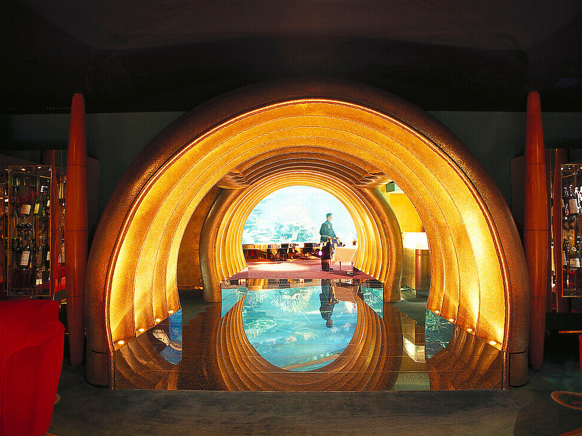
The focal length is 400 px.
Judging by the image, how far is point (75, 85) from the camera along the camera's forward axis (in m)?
5.31

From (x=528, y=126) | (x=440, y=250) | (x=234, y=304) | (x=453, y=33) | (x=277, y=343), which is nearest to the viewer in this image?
(x=453, y=33)

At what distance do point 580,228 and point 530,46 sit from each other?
3.07 m

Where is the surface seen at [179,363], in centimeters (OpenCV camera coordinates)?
(-150, 196, 543)

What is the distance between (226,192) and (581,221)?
750 centimetres

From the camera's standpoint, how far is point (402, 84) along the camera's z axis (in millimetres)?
5602

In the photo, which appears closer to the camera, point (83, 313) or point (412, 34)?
point (412, 34)

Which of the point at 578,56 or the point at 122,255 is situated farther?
the point at 122,255

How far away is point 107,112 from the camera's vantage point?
238 inches

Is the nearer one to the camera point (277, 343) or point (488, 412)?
point (488, 412)

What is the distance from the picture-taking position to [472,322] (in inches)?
245

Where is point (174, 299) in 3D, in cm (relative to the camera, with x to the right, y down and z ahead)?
(-245, 173, 848)

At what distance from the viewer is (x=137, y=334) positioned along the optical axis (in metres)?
6.41

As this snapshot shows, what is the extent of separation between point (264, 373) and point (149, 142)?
134 inches

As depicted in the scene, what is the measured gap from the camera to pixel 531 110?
5.24m

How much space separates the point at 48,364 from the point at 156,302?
400 cm

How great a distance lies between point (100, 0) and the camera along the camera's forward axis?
3.57m

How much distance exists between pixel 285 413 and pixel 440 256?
4.78m

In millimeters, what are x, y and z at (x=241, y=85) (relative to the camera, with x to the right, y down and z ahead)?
(-691, -1866, 5627)

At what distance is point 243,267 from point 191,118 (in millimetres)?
13613

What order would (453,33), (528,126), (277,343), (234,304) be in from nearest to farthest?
(453,33) < (528,126) < (277,343) < (234,304)

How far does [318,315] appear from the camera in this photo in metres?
8.36

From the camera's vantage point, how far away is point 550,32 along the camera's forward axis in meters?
3.96
